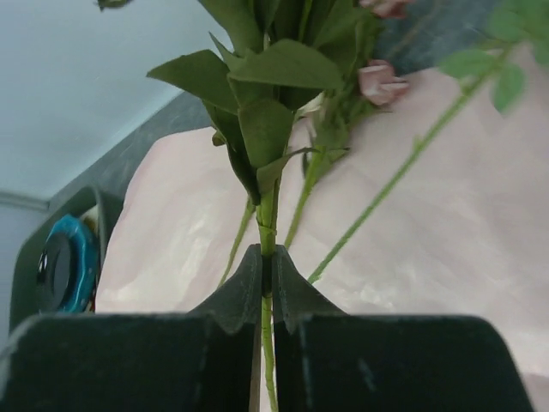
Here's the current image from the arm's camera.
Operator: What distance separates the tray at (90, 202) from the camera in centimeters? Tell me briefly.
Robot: 60.2 cm, roughly.
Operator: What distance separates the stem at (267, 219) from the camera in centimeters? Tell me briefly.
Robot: 12.0 cm, roughly.
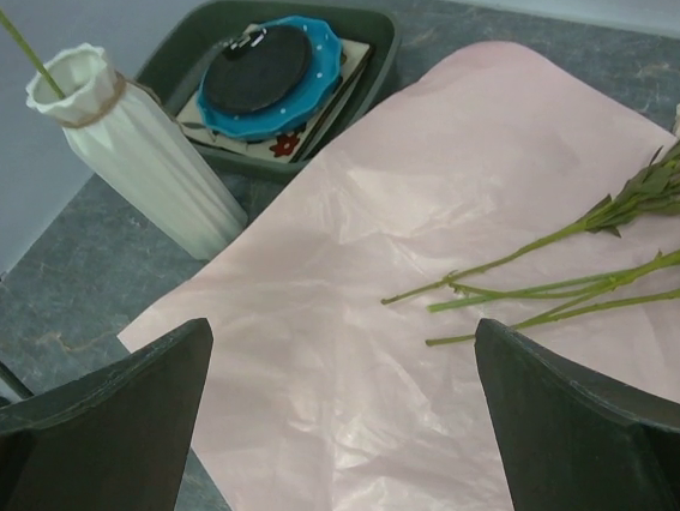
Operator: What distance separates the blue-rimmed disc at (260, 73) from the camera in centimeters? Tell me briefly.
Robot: 57.8 cm, roughly.
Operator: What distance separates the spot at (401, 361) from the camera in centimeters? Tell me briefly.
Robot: 43.0 cm, roughly.
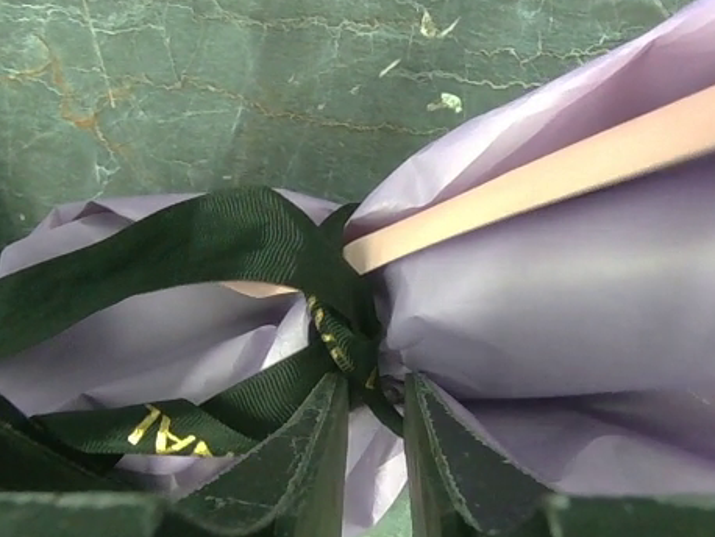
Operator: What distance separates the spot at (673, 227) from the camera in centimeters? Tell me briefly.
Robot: 11.6 cm, roughly.
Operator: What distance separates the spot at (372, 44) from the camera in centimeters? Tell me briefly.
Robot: 20.3 cm, roughly.
